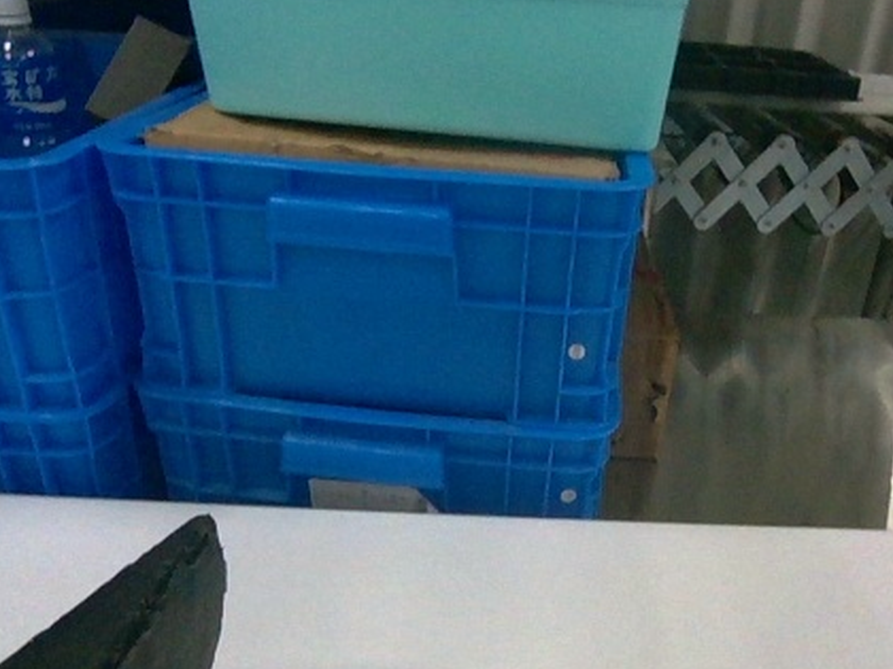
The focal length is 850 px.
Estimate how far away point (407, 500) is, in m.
0.57
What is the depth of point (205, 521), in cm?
10.0
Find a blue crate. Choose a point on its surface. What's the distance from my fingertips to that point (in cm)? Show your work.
Where the fingertips would meet: pixel (575, 552), depth ≈ 10.1 cm
Blue crate: pixel (228, 447), depth ≈ 56.4 cm
Ahead = object depth - fingertip depth = 56.4 - 10.1 = 46.3 cm
Right of the fingertips ≈ -18.9 cm
Down from the fingertips ≈ 3.5 cm
Distance = √(ahead² + right² + down²) = √(46.3² + (-18.9)² + 3.5²) = 50.1 cm
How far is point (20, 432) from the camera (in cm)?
52.5
